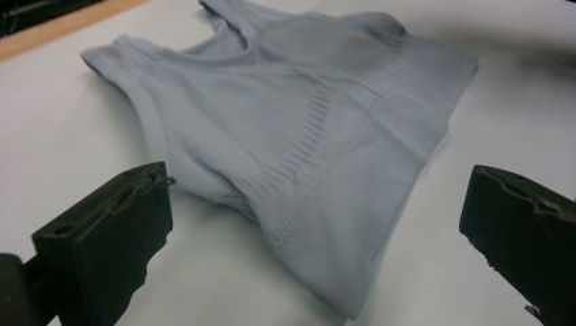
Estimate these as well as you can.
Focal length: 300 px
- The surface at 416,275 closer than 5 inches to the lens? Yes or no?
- No.
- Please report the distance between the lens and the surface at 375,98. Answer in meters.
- Roughly 0.230 meters from the viewpoint.
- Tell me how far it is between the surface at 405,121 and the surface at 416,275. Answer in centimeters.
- Somewhere around 11.5 centimeters.
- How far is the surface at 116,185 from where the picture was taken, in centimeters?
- It's 7.3 centimeters away.
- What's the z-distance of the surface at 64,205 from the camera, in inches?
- Estimated at 8.0 inches.
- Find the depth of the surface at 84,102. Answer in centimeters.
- The depth is 27.1 centimeters.
